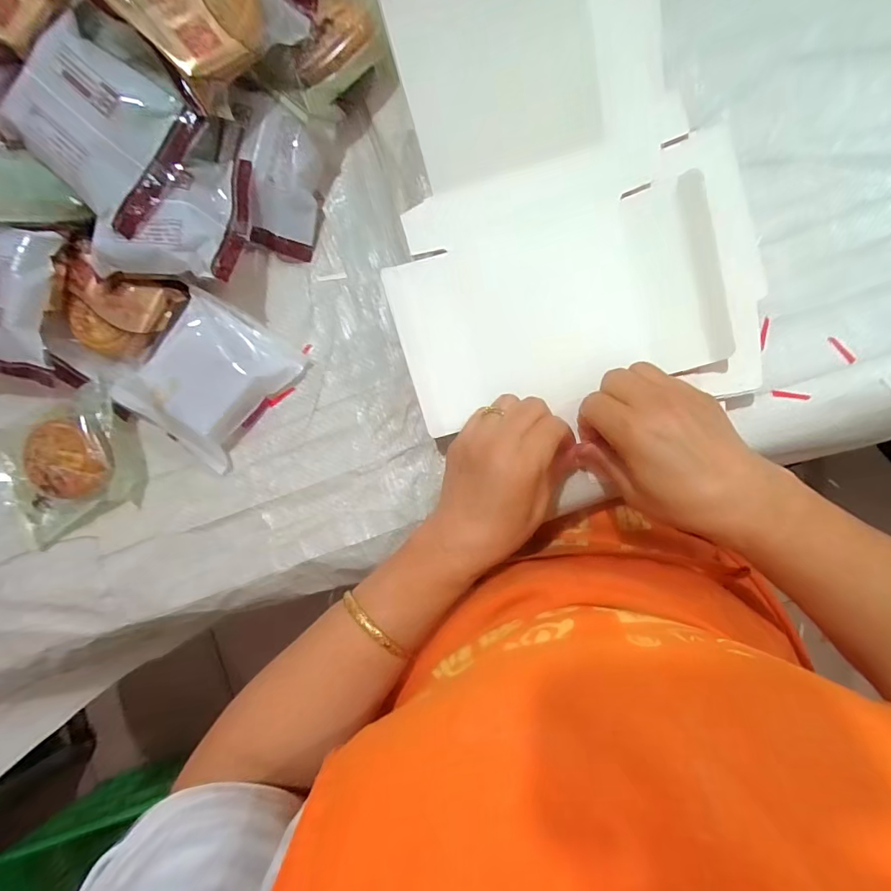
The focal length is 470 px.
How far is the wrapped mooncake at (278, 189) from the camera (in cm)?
37.8
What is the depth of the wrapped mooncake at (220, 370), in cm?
39.5
